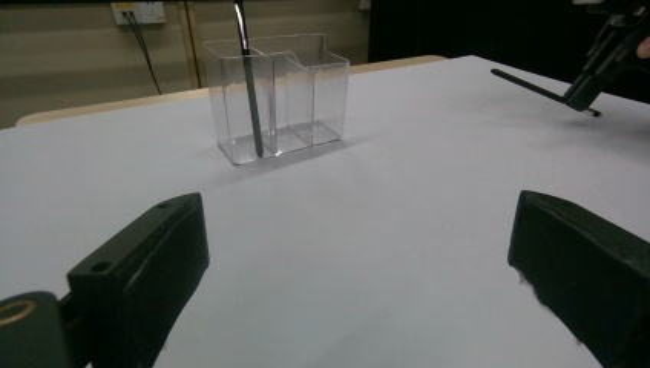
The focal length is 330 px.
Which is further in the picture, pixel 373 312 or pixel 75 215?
pixel 75 215

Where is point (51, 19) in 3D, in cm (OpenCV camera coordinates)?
(-91.3, -54.9, 109.9)

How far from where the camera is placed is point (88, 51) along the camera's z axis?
1196 mm

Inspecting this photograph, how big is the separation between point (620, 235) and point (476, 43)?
4.585 feet

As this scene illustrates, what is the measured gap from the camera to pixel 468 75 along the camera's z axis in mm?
598

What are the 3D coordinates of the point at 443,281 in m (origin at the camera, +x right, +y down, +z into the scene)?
(0.077, 0.064, 0.217)

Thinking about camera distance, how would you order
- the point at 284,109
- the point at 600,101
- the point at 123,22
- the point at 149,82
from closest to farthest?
the point at 284,109, the point at 600,101, the point at 123,22, the point at 149,82

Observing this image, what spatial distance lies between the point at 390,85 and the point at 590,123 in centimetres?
28.0

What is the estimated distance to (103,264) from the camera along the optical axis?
0.197 feet

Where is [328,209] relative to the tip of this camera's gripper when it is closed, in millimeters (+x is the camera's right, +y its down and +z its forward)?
(-7, 13, 159)

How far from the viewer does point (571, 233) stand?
0.072 metres

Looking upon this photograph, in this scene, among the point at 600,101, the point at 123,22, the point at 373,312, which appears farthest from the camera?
the point at 123,22

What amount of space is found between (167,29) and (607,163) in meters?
1.460

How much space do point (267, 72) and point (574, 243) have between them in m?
0.257

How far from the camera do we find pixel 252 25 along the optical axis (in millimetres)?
1510

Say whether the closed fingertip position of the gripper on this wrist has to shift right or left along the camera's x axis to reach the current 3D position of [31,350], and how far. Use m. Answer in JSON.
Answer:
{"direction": "left", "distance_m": 0.051}

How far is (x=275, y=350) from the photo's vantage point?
0.175m

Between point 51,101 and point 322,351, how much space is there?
58.44 inches

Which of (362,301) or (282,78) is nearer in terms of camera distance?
(362,301)

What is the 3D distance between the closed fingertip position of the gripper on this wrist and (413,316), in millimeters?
115

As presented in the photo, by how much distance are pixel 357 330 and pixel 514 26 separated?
4.102 ft

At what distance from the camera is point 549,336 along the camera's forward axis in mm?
188

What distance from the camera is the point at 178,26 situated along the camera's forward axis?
4.368 ft

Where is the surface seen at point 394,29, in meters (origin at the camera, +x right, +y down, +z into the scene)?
(0.306, -0.681, 1.465)

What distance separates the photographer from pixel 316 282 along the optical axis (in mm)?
212

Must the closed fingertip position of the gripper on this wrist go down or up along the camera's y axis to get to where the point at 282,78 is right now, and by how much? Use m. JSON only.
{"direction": "up", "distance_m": 0.100}

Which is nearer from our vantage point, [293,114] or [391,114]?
[293,114]
